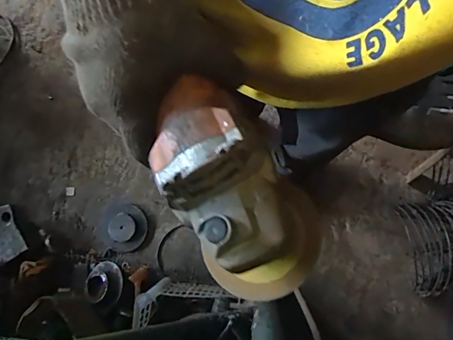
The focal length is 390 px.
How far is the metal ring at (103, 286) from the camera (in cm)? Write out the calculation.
Edges: (105, 260), (105, 311)
Physical size ≈ 13.9 cm
Size in pixels = 311 − 260 = 51 px
Depth = focal length × physical size ÷ size in pixels = 390 × 13.9 ÷ 51 = 106.3 cm
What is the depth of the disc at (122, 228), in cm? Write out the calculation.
Edges: (97, 228), (148, 228)
Physical size ≈ 15.3 cm
Size in pixels = 148 − 97 = 51 px
Depth = focal length × physical size ÷ size in pixels = 390 × 15.3 ÷ 51 = 117.0 cm
